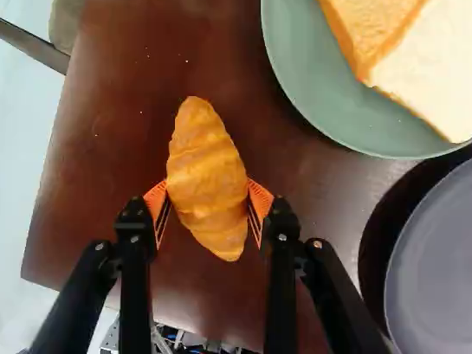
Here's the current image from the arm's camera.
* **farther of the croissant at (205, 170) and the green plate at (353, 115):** green plate
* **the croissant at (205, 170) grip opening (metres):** 0.062
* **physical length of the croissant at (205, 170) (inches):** 4.7
